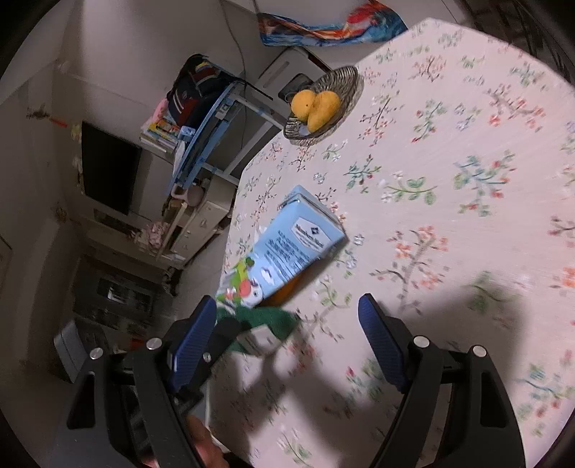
- Please report the distance between the lens and the plush at (266, 320). Report lengths in inches. A rough figure will do. Reply in plain English.
- The range from the camera to the plush at (266, 320) is 6 inches.
- Please tell me the depth of the carton at (288, 248) as seen from the camera. Report lengths in inches. A rough figure will do. Reply in plain English.
- The z-distance from the camera to the carton at (288, 248) is 6 inches.
- depth from camera for pixel (210, 240)
Report lengths in inches. A rough figure will do. Reply in plain English.
- Along the camera's viewing axis, pixel (210, 240) is 82 inches out.
- checking depth order, pixel (135, 299) or pixel (346, 268) nearer the camera? Reply in plain English.
- Between pixel (135, 299) and pixel (346, 268), the lens is nearest to pixel (346, 268).
- How far away does pixel (421, 172) sit from the point where this was shot, in inches? A rough figure will do. Reply in plain English.
- Pixel (421, 172) is at a depth of 5 inches.
- Say the depth of pixel (459, 280). Report lengths in inches. A rough figure will do. Reply in plain English.
- Pixel (459, 280) lies at roughly 3 inches from the camera.
- What is the true 3D distance from the carton at (288, 248) to pixel (135, 299), in inches? A rough figure will do. Reply in plain English.
- A string stretched from the carton at (288, 248) to pixel (135, 299) would measure 194 inches.
